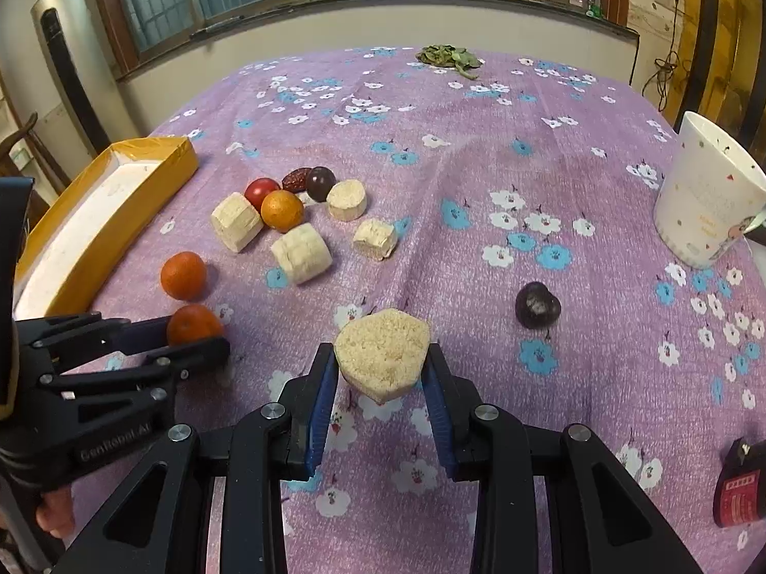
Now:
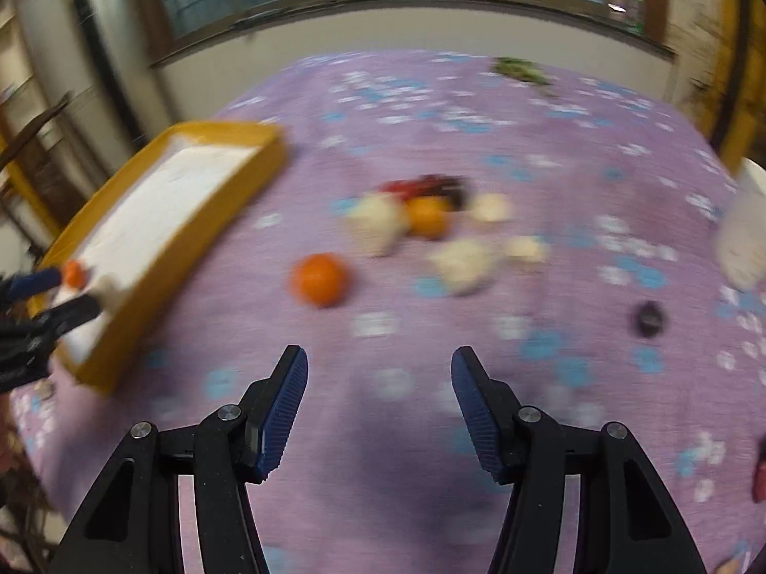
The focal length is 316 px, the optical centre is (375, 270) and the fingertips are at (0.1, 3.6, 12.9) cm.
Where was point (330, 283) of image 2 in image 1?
[184, 279]
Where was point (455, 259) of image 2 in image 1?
[281, 249]
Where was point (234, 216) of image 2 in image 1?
[147, 225]
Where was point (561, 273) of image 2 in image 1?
[409, 256]
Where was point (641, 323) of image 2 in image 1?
[526, 311]
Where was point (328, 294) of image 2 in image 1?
[182, 288]
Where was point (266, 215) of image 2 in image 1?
[167, 222]
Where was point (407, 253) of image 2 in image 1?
[264, 247]
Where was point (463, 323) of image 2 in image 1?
[295, 313]
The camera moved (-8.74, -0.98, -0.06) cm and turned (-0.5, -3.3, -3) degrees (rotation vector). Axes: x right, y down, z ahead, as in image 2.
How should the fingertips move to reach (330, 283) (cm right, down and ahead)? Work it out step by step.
Match in image 1: (184, 279)
Lens distortion: too large to triangulate
Estimated depth ≈ 18.2 cm
Right of the camera = (x − centre x) × depth / focal length = (330 − 375) × 18.2 / 316 = -2.6 cm
Down from the camera = (y − centre y) × depth / focal length = (283 − 270) × 18.2 / 316 = 0.7 cm
Offset = (right, down, depth) − fingertips = (-2.6, 0.7, 18.2) − (0.1, 3.6, 12.9) = (-2.7, -2.9, 5.3) cm
Would the fingertips close on that exact spot? no
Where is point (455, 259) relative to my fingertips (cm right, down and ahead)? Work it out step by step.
Match in image 1: (281, 249)
Lens distortion: small
Corrected for the turn = (281, 249) rotated by (0.5, 3.3, 3) degrees = (302, 242)
Disparity in x = 302 − 455 = -153 px
Pixels from centre = 302 − 375 = -73 px
Depth = (focal length × move right − pixels from centre × move ahead) / disparity = (316 × (-8.74) − (-73) × (-0.06)) / (-153) = (-2761.84 − 4.38) / (-153) = -2766.22 / (-153) = 18.1 cm
Right of the camera = (x − centre x) × depth / focal length = (455 − 375) × 18.1 / 316 = 4.6 cm
Down from the camera = (y − centre y) × depth / focal length = (259 − 270) × 18.1 / 316 = -0.6 cm
Offset = (right, down, depth) − fingertips = (4.6, -0.6, 18.1) − (0.1, 3.6, 12.9) = (4.5, -4.2, 5.2) cm
Would the fingertips close on that exact spot? no
